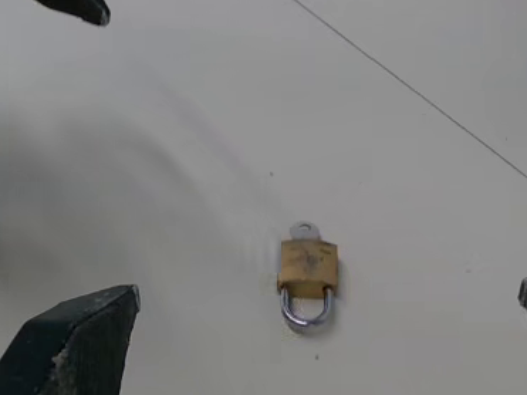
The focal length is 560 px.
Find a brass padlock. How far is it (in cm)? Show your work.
Position in the image: (307, 274)
Edges: (277, 276), (337, 276)
Apparent span = 337 - 277 = 60 px
True span ≈ 2.3 cm
Depth = focal length * true span / apparent span = 560 * 2.3 / 60 = 21.5 cm
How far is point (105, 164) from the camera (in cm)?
27.9
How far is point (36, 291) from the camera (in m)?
0.222
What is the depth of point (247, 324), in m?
0.214
